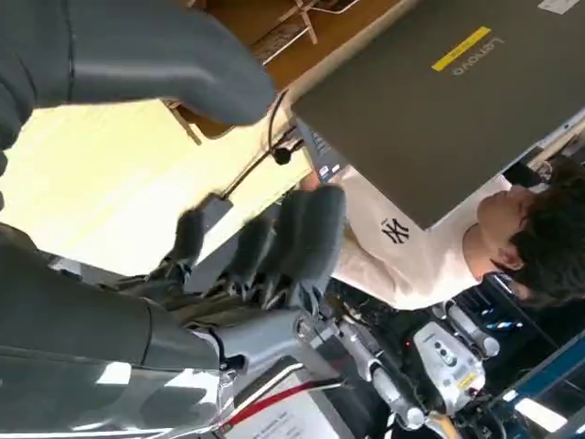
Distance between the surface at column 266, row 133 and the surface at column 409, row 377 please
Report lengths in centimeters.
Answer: They're about 179 cm apart.
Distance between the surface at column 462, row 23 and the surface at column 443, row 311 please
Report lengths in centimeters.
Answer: They're about 196 cm apart.
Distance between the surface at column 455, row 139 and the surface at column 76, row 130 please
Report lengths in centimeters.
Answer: They're about 36 cm apart.
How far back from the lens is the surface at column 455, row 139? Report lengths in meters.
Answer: The camera is 0.40 m from the surface at column 455, row 139.
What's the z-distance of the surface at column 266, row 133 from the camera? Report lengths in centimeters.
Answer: Its depth is about 54 cm.
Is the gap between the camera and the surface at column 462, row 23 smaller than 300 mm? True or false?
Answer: False.
